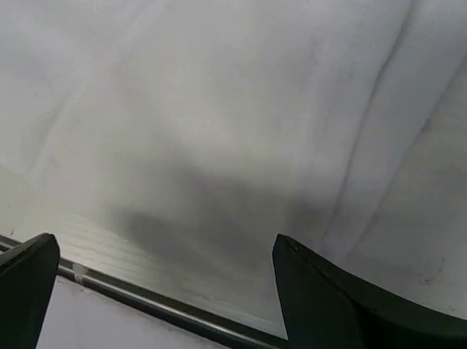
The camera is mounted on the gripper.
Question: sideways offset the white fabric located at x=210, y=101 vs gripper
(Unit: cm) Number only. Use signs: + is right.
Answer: +1.6

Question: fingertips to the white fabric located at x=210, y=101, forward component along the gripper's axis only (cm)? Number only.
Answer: 3.4

